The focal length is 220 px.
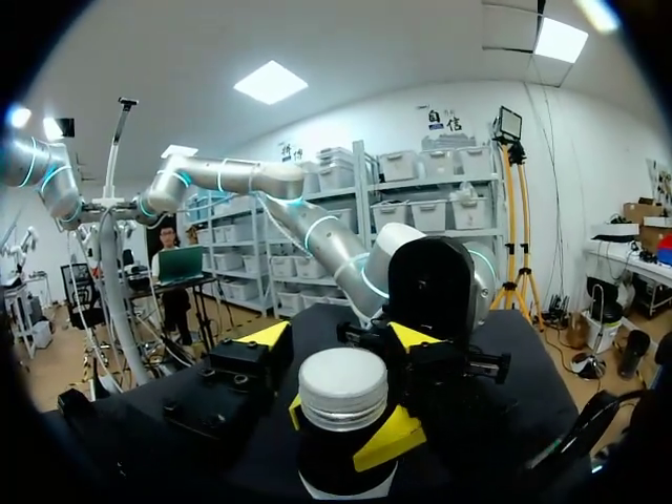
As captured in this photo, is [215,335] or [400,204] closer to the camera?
[400,204]

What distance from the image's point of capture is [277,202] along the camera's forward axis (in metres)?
0.552

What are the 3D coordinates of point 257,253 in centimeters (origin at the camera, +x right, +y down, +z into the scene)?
(-94.7, 6.1, 240.1)

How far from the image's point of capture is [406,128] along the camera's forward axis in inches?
82.23

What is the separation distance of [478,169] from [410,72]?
131.0 cm

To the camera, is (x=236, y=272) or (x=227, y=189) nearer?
(x=227, y=189)

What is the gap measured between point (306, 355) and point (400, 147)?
90.08 inches

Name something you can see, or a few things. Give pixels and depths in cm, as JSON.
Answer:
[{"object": "cap", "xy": [343, 387], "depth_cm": 7.7}]

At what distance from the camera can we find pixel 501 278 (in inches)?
63.58

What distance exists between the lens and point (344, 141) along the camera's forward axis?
2.451 m

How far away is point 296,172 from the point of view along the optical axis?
552 mm

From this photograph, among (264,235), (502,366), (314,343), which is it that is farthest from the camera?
(264,235)

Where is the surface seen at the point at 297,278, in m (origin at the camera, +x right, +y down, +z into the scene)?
(-0.419, 0.295, 2.101)

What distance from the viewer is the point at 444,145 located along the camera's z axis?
1.926 meters

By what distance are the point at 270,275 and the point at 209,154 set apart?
2.944 m

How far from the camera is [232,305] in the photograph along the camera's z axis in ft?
9.485

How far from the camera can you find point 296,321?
1.987 ft

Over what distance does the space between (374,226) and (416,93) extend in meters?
1.665
